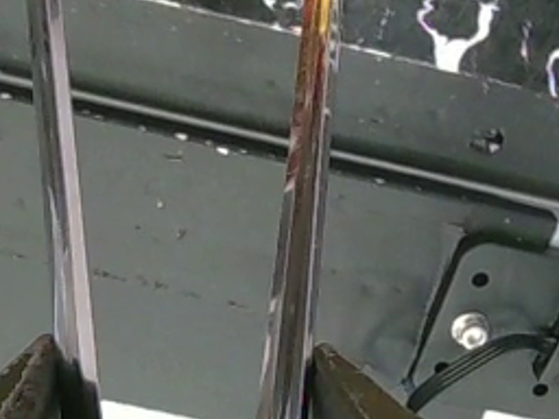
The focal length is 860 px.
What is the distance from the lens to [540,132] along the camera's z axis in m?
0.325

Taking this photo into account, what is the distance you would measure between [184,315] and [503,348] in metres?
0.122

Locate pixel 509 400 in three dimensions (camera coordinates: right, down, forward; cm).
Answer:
(9.0, 7.5, 34.2)

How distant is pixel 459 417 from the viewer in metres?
0.346

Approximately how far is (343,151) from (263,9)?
6.6 cm

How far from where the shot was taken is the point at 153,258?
319mm

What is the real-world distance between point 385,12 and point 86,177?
0.389 feet

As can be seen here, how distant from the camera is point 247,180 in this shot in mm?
310

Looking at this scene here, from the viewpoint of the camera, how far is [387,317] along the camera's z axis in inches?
13.02

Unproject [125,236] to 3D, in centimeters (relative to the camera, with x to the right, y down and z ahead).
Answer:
(-5.8, 1.0, 31.5)

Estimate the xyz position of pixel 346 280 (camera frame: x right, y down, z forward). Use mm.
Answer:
(24, 27, 325)

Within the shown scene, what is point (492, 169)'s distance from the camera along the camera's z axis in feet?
1.092

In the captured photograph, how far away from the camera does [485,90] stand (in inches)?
12.51

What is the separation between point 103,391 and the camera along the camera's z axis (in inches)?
13.36

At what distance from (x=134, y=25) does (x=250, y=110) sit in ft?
0.172

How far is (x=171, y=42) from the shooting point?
304 mm
